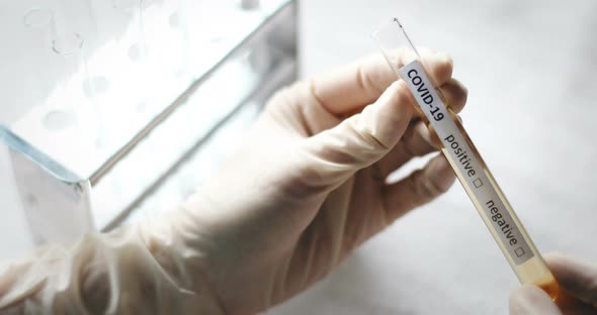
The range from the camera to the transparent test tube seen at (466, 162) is 42.6 centimetres.
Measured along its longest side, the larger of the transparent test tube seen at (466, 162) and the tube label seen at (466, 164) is the transparent test tube.
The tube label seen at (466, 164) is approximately 1.2 centimetres in width.
